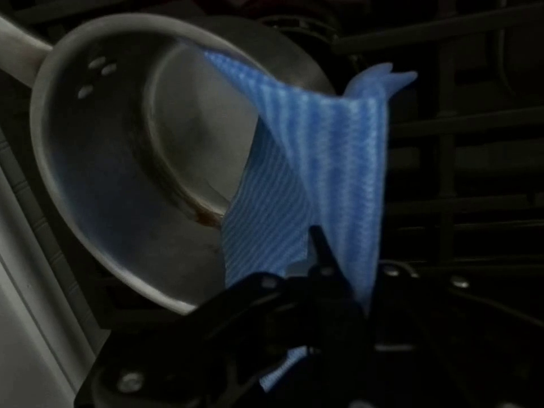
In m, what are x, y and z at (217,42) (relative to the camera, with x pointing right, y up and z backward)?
(-0.021, 0.061, -0.158)

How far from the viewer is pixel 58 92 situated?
0.618ft

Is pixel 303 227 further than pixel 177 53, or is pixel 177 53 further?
pixel 177 53

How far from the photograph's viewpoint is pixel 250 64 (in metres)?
0.160

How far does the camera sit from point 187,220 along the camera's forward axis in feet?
0.909

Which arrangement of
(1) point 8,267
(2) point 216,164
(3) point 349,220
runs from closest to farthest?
1. (3) point 349,220
2. (2) point 216,164
3. (1) point 8,267

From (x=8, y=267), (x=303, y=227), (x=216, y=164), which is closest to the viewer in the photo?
(x=303, y=227)

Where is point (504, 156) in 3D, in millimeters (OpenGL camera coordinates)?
(136, 28, -247)

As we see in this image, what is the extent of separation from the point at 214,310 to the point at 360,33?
18.0cm

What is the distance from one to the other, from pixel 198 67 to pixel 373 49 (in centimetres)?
9.9

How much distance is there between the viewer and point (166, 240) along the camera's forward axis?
0.262 meters

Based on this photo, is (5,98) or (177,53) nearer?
(177,53)

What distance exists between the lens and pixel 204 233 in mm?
278

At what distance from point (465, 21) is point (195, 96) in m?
0.150

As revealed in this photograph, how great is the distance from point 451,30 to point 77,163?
20.4cm

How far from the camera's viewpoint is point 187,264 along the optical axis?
25.8 cm

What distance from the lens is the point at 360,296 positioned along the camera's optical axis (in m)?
0.130

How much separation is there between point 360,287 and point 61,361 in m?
0.439

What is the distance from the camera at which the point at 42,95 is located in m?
0.185

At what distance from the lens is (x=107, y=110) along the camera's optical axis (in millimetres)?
227

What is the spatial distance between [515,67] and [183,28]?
0.593 ft

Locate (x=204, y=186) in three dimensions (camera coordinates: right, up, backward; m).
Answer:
(-0.046, 0.012, -0.278)

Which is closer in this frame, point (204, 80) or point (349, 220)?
point (349, 220)
